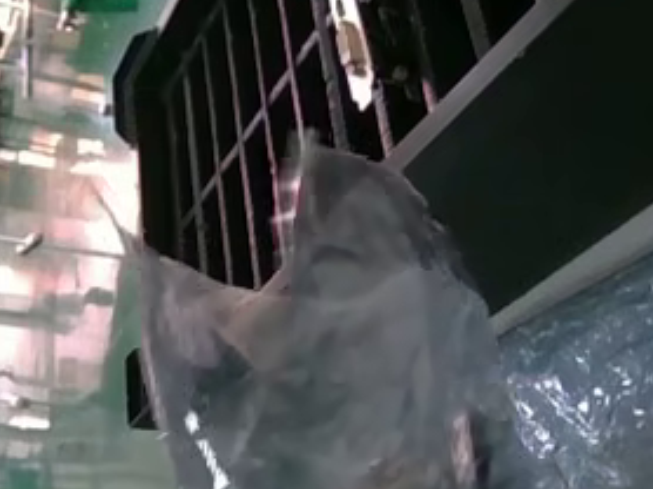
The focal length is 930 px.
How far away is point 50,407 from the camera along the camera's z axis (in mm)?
4795

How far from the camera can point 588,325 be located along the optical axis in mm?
507

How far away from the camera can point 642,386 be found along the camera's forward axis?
0.469 m

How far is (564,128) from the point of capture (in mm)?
412

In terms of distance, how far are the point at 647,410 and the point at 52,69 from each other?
18.795 feet

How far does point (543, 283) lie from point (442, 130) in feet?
0.572

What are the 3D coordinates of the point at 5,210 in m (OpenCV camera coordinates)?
(-2.223, -0.232, 6.356)

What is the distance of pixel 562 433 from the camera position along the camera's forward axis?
504 millimetres

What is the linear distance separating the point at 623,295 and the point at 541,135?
12.5 cm

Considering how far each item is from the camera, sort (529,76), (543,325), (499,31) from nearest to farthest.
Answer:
1. (529,76)
2. (499,31)
3. (543,325)

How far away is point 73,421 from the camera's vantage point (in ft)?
14.591

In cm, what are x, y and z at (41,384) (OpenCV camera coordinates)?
(-159.5, 78.1, 504.1)

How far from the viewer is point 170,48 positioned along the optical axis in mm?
788

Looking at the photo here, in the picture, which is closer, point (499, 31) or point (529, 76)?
point (529, 76)

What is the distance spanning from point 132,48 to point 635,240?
1.620 ft

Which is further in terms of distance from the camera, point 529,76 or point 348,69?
point 348,69

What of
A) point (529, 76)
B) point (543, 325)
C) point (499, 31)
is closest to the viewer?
point (529, 76)

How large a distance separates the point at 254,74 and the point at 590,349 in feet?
1.068

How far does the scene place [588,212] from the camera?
1.566 feet

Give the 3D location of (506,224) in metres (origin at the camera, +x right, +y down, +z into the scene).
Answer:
(0.090, -0.009, 0.472)

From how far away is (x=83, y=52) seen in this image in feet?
16.929

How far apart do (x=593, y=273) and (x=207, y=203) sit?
0.310m
